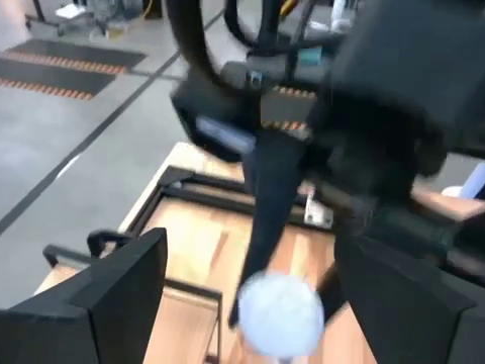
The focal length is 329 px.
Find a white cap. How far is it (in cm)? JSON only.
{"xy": [279, 310], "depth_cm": 9.9}
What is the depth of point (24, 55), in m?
3.180
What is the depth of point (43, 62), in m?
3.096
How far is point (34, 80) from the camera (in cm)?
282.3
